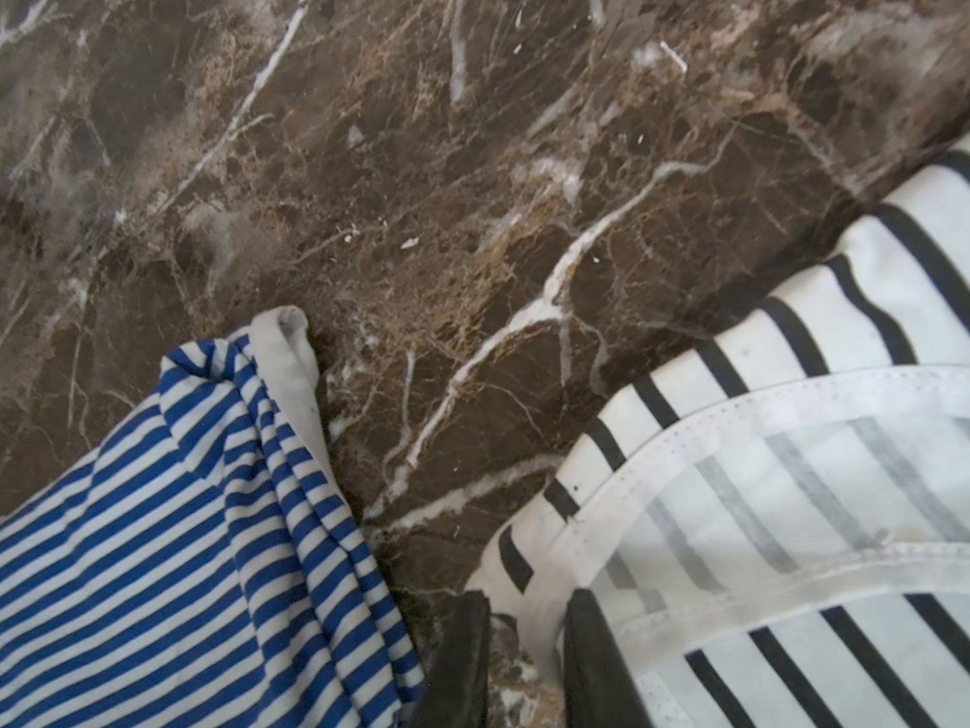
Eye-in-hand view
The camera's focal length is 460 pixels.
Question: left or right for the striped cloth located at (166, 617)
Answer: left

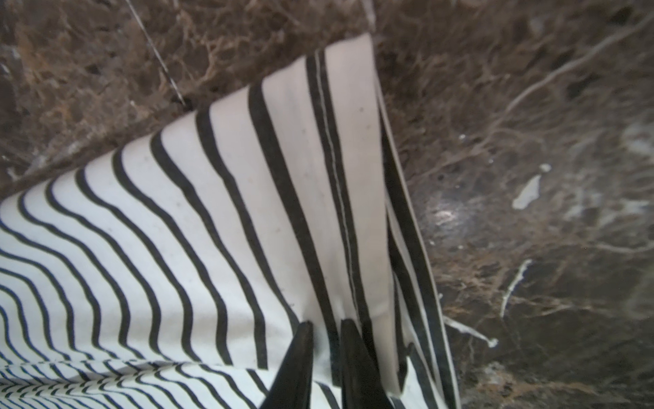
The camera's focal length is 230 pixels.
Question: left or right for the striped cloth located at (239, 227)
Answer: left

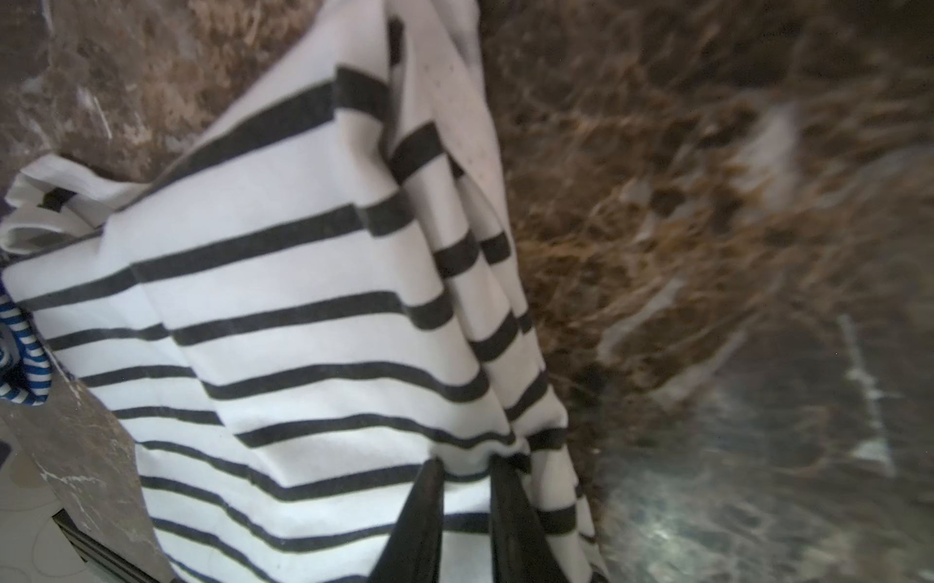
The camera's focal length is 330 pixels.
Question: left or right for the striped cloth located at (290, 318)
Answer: left

